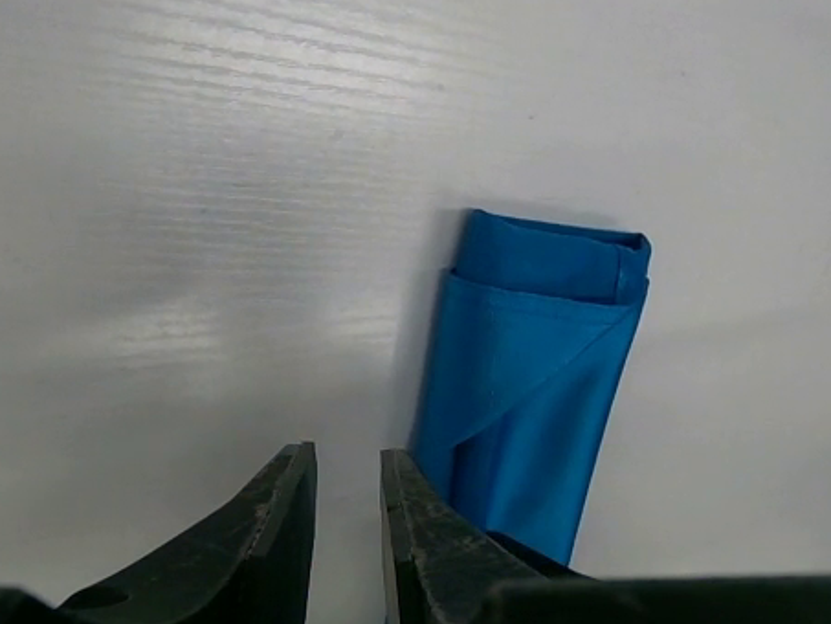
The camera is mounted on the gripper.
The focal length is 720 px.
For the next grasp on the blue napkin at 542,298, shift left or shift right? right
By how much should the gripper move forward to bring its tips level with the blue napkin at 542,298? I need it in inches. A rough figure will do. 3
